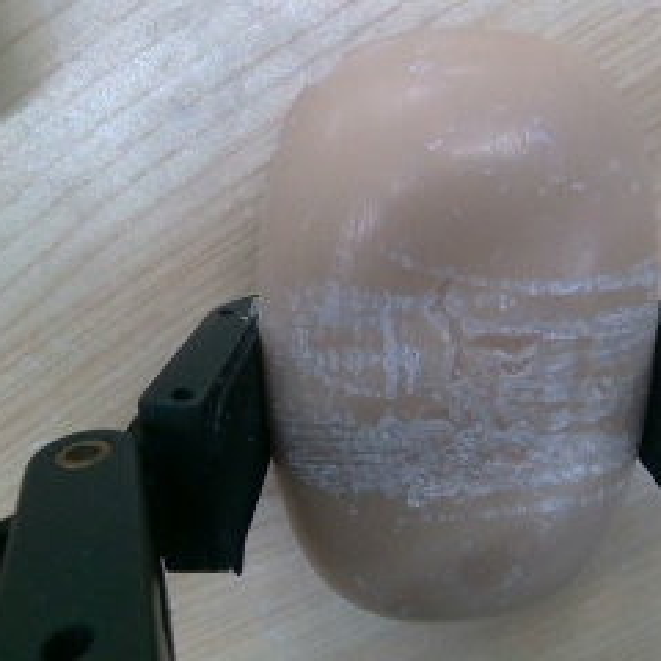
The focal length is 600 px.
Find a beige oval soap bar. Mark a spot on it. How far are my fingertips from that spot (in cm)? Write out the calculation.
Where the fingertips would meet: pixel (442, 370), depth: about 11.4 cm
Beige oval soap bar: pixel (461, 271), depth: about 6.5 cm
Ahead = object depth - fingertip depth = 6.5 - 11.4 = -4.9 cm
Right of the fingertips: about -0.2 cm
Down from the fingertips: about -1.4 cm
Total distance = sqrt(ahead^2 + right^2 + down^2) = sqrt((-4.9)^2 + (-0.2)^2 + (-1.4)^2) = 5.1 cm
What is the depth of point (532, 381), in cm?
6.9
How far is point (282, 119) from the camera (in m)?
0.099
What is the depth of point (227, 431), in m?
0.069
